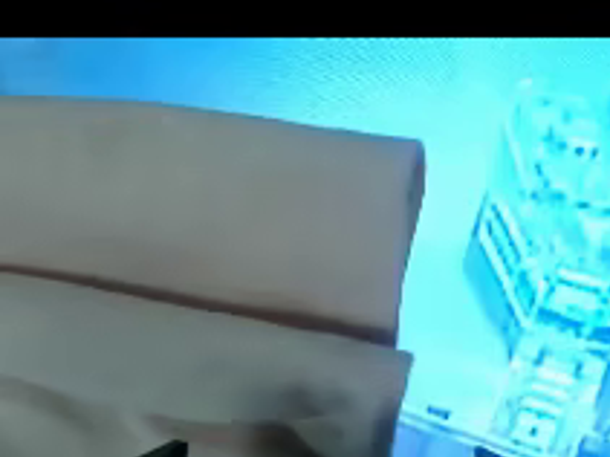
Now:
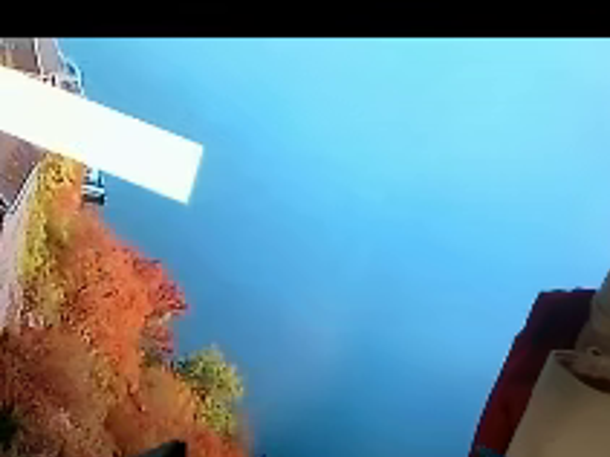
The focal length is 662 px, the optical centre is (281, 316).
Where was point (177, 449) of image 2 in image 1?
on the gripper
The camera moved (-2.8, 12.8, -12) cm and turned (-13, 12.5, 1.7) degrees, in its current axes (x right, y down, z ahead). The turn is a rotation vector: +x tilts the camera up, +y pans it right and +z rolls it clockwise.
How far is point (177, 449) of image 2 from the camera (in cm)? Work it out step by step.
In image 1: it moves with the camera, so can't triangulate
Depth: about 16.2 cm
